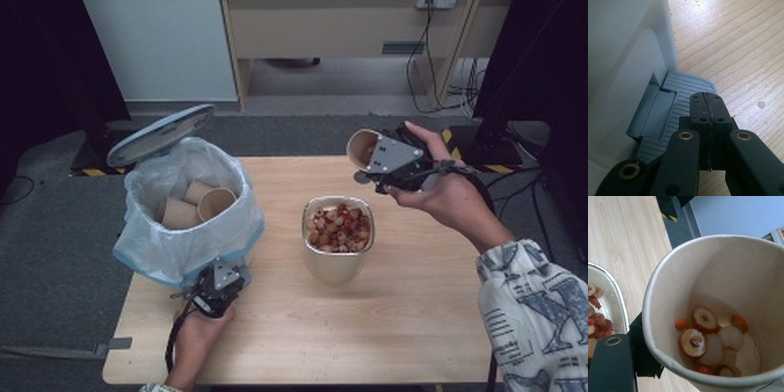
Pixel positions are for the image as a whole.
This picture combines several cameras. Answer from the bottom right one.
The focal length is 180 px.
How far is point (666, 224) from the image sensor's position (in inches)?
62.33

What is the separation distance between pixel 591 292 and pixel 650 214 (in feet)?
1.286

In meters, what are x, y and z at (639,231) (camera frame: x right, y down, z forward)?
(-0.120, -0.166, 0.489)

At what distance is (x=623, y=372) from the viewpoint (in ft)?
0.178

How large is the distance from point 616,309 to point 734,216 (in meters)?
1.507

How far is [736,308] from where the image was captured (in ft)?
0.444

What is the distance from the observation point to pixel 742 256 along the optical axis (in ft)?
0.325

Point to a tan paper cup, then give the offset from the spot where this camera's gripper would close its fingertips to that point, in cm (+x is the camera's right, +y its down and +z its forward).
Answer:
(733,314), offset (1.5, 1.0, 3.0)

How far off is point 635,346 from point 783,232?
1.513 metres

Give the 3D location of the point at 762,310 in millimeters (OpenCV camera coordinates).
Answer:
(51, 11, 113)

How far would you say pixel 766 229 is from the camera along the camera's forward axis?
130.5 cm

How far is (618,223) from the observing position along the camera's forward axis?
0.452 meters

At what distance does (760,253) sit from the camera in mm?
91

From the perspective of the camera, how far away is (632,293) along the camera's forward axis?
0.407m

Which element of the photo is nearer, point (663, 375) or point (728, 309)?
point (728, 309)

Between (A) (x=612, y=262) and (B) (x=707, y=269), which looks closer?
(B) (x=707, y=269)

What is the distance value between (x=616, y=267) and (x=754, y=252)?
363 millimetres

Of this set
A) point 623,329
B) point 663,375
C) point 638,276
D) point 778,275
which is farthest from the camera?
point 638,276
